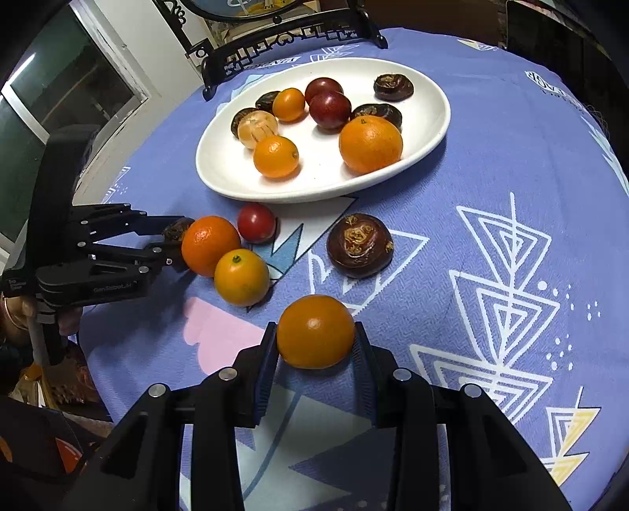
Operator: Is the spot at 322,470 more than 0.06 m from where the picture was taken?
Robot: Yes.
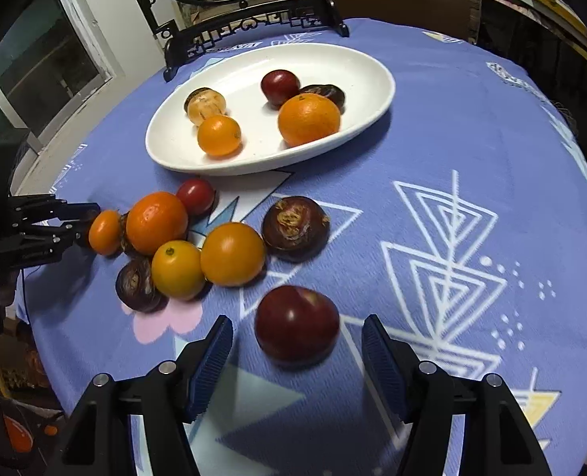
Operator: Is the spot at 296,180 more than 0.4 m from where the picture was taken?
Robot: No.
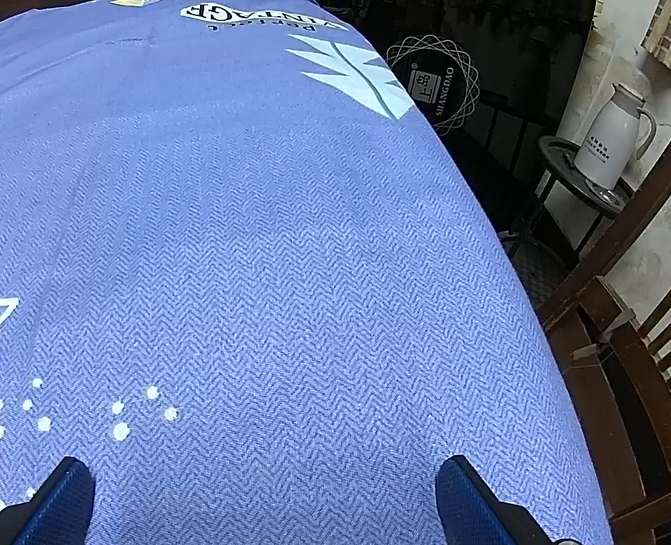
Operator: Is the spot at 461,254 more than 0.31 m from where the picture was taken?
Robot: No.
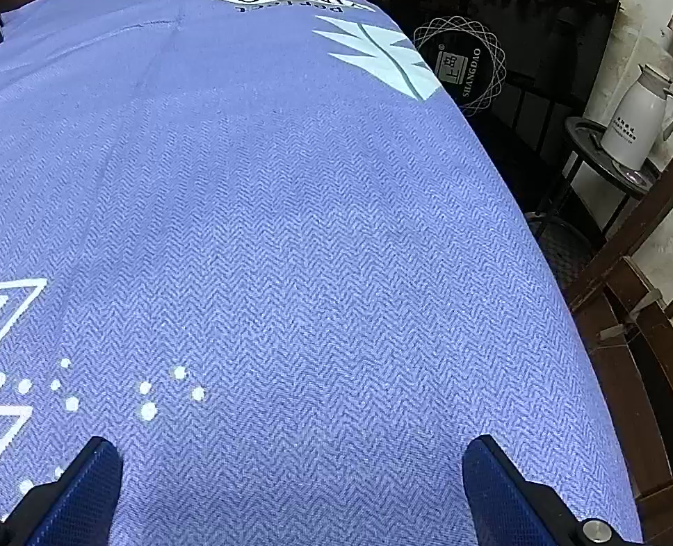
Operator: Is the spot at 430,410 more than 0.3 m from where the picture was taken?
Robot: No.
